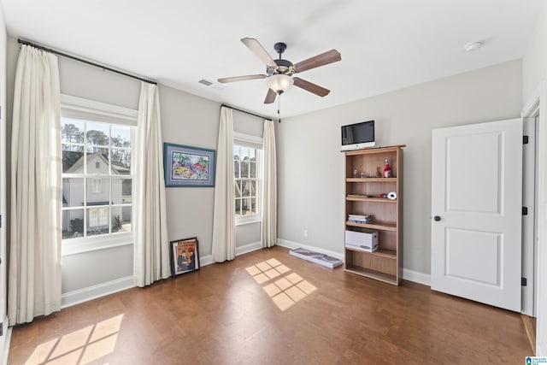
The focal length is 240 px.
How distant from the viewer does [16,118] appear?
2.23 metres

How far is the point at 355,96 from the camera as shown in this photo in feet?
12.3

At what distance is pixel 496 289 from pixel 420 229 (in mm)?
946

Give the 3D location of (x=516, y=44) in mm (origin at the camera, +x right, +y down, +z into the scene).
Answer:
(2427, -1382, 2359)

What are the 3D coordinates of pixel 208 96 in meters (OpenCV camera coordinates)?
(-1.04, -1.39, 3.80)

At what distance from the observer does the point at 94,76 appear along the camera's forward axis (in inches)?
109

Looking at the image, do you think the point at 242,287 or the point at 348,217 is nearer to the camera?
the point at 242,287

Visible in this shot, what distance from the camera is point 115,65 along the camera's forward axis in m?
2.84

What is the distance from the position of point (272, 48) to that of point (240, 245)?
3345 millimetres

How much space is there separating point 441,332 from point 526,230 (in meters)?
1.46

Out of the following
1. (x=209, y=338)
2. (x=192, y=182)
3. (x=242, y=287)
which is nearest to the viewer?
(x=209, y=338)

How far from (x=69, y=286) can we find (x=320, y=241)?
11.9 feet

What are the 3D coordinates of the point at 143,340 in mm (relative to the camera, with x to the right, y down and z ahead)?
(-1133, 1374, 2055)

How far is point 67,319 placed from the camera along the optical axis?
2.35 metres

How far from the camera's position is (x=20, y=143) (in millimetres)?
2258

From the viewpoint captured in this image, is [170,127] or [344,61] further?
[170,127]

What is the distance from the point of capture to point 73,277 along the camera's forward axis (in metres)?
2.63

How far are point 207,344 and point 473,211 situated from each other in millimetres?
3178

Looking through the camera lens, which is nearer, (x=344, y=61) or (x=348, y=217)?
(x=344, y=61)

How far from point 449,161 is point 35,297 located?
4757 millimetres

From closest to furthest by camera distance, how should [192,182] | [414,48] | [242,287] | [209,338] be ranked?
1. [209,338]
2. [414,48]
3. [242,287]
4. [192,182]

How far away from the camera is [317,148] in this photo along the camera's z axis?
4.48 m

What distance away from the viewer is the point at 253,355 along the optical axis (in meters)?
1.89
